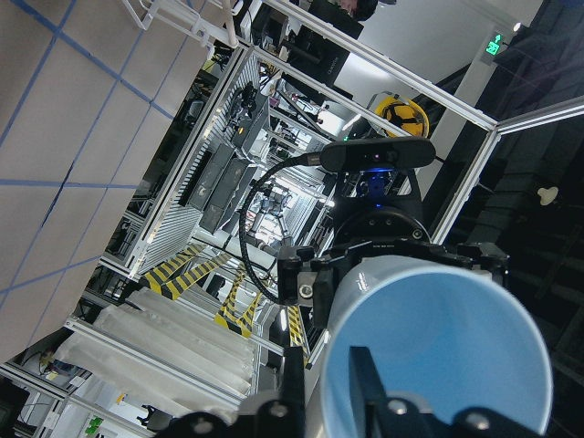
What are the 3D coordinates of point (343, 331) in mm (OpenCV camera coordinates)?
(24, 55, 211)

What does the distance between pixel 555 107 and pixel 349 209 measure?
987mm

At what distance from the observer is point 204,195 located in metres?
2.057

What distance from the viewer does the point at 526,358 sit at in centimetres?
16.4

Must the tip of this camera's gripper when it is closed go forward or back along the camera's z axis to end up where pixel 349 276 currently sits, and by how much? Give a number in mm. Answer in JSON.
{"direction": "forward", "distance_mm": 55}

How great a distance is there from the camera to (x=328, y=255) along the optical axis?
0.265m

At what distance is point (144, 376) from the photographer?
2.151 m

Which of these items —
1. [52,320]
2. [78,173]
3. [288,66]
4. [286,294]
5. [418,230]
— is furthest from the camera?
[288,66]

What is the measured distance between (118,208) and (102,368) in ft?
4.129

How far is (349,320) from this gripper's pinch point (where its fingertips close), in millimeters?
55

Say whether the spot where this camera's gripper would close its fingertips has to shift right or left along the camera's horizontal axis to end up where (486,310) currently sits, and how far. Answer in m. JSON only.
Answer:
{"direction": "right", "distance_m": 0.066}

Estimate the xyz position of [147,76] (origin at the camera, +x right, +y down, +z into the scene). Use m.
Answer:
(-0.333, -0.328, 0.959)

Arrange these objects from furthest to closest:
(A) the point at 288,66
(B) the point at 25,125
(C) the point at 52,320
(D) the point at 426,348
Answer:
1. (A) the point at 288,66
2. (C) the point at 52,320
3. (B) the point at 25,125
4. (D) the point at 426,348

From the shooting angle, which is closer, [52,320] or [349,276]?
[349,276]

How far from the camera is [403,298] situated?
210 mm

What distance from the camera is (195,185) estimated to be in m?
2.015

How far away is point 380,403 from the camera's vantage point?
4.61 inches

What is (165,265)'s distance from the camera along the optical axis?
2.247 m

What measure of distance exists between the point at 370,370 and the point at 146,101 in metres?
1.028

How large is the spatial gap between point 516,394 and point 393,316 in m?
0.063

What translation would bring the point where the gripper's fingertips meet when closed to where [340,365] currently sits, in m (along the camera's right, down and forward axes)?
(0.008, 0.006, 0.027)

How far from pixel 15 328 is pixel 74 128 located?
0.523 metres

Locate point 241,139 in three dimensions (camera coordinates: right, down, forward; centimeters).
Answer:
(-28.8, -44.2, 229.0)

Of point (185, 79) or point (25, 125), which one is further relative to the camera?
point (185, 79)

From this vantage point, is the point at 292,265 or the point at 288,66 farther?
the point at 288,66

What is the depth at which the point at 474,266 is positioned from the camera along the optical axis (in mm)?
241

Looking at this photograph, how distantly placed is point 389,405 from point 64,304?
52.07 inches
